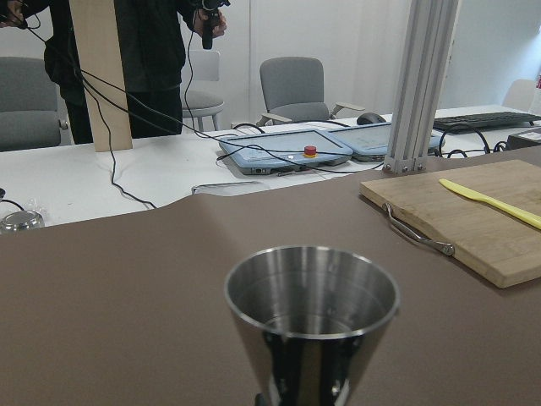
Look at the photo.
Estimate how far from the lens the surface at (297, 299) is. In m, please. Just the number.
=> 0.186
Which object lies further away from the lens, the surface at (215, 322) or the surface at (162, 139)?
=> surface at (162, 139)
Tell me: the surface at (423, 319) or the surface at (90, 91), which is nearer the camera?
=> surface at (423, 319)
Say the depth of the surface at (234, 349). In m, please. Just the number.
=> 0.299
